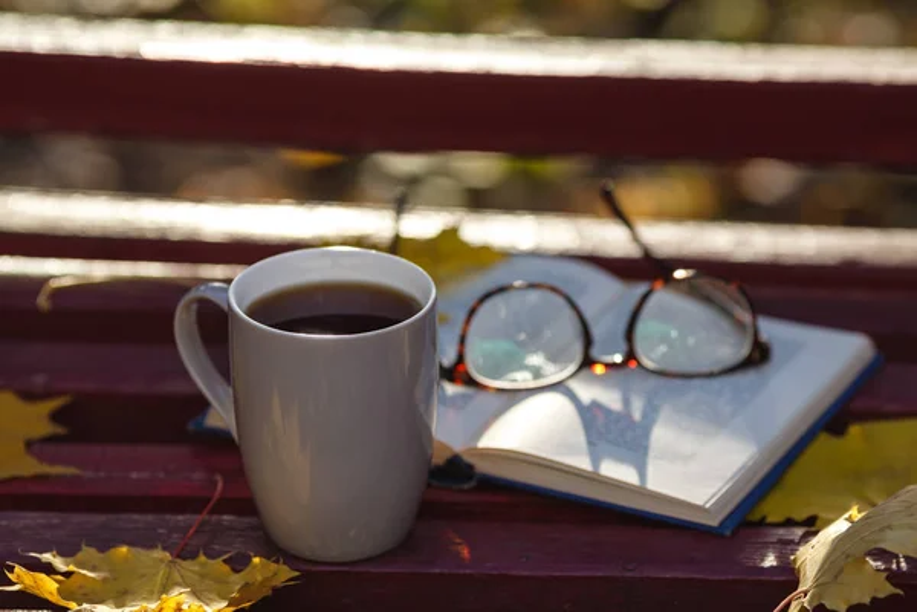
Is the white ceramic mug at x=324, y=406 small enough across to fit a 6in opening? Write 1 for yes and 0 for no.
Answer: 1
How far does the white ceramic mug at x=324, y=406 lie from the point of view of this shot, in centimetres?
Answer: 76.1cm
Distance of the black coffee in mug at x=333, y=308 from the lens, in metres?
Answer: 0.822m
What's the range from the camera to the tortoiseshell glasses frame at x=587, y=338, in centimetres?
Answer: 90.4cm
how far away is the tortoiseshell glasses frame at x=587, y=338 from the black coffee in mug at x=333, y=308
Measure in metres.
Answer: 0.135m
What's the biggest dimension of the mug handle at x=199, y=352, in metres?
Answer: 0.062m
